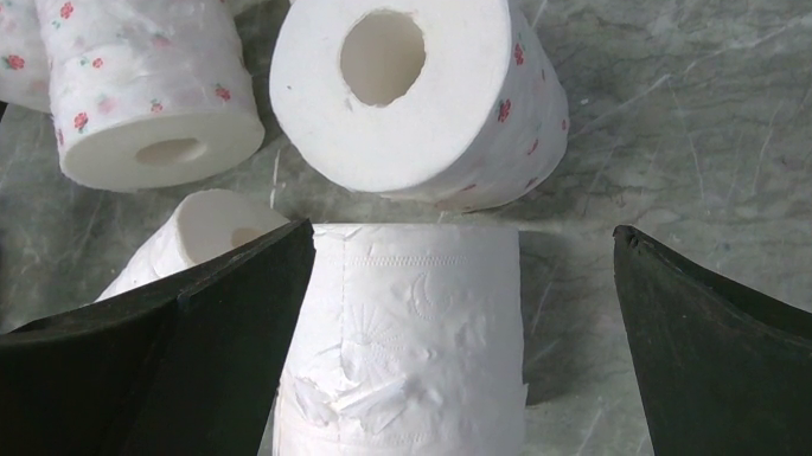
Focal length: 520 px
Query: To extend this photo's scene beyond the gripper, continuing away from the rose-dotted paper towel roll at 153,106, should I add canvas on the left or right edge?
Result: Right
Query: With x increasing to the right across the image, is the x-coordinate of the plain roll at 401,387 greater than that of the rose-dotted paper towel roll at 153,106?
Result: Yes
